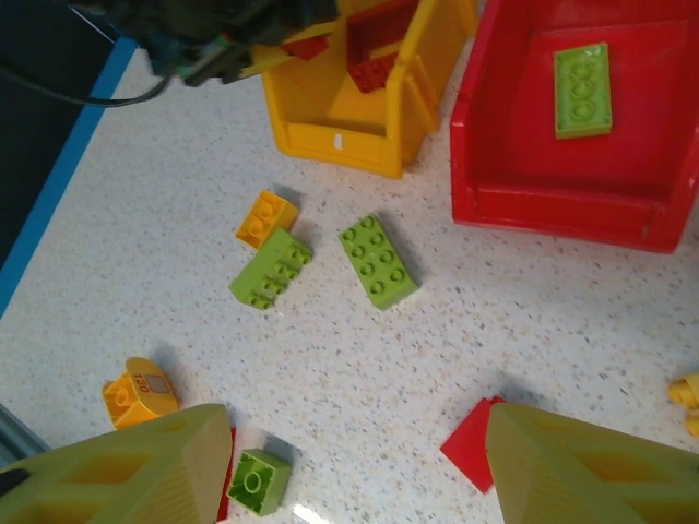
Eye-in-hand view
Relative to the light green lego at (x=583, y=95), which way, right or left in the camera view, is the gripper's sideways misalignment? left
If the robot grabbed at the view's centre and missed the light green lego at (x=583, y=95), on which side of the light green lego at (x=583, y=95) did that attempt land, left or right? left
